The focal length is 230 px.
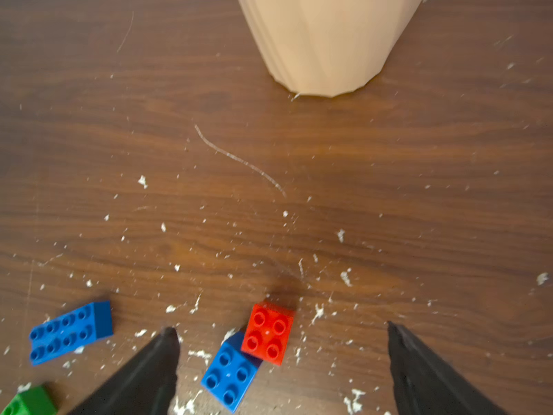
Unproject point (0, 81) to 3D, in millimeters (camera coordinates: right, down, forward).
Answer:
(-429, -182, 362)

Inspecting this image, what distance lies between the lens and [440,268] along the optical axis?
20.6 centimetres

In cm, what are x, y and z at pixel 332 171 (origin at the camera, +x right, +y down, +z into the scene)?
(5.9, -3.5, 24.4)

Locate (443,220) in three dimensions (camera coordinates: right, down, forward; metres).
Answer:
(0.155, 0.011, 0.216)

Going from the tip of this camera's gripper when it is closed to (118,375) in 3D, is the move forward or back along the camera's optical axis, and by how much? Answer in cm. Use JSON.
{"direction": "back", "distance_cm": 2.8}

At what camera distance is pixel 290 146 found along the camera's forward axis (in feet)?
0.849

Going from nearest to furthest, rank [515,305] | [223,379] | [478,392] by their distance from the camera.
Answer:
1. [478,392]
2. [223,379]
3. [515,305]

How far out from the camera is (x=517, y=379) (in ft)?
0.581

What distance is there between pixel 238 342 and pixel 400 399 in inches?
5.19

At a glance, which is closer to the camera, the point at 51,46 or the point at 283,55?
the point at 283,55

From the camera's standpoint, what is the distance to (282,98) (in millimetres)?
277

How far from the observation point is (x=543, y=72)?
0.241m

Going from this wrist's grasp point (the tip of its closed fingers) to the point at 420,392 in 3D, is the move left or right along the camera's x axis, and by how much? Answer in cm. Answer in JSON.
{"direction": "right", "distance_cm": 4.6}

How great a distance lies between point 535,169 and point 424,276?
14.3 centimetres

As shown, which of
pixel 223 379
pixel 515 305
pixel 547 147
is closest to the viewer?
pixel 223 379

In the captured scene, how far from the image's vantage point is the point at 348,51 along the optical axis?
0.661 ft

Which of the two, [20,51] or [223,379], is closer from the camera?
[223,379]

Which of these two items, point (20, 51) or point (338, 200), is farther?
point (20, 51)

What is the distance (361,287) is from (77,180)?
0.346 m

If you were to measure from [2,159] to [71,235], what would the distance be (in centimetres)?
16.9

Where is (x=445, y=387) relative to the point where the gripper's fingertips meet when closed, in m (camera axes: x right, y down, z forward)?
(0.046, -0.005, -0.031)

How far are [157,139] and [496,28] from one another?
407 millimetres

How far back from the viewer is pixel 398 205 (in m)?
0.225

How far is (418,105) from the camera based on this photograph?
25.0 centimetres

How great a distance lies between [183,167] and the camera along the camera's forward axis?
270 mm

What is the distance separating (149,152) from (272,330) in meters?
0.238

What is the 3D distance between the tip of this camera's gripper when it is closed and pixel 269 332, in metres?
0.089
